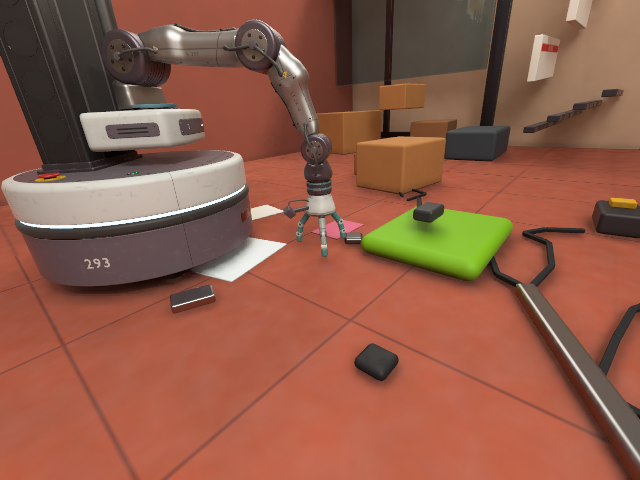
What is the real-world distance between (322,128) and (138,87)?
80.28 inches

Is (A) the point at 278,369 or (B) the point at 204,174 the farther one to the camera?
(B) the point at 204,174

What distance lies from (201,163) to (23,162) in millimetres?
1410

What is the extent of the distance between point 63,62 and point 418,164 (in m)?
1.135

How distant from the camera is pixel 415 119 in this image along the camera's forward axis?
9.412ft

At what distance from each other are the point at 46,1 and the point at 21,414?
2.350 ft

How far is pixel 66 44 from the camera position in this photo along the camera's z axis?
62.5cm

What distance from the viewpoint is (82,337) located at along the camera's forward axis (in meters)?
0.525

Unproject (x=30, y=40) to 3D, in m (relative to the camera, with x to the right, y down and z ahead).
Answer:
(-0.548, -0.377, 0.578)

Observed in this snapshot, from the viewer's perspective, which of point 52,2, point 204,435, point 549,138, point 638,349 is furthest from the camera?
point 549,138

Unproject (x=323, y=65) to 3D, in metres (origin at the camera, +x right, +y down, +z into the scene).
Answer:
(0.032, -1.604, 2.810)

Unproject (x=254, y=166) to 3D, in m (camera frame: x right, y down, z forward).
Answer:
(-0.465, -0.521, 2.168)

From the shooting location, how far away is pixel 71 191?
1.779ft

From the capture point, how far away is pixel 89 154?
0.669 metres

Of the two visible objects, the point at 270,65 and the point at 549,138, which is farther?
the point at 549,138

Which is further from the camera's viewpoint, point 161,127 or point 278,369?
point 161,127

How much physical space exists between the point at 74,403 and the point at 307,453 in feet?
1.044

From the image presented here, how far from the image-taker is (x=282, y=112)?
2574 millimetres

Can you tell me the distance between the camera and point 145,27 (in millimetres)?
1721

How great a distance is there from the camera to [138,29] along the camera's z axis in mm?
1699

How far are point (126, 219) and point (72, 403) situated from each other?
1.024 feet

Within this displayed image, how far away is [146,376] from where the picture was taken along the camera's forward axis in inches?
17.24

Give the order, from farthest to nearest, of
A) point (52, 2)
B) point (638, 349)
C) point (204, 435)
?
point (52, 2) > point (638, 349) > point (204, 435)
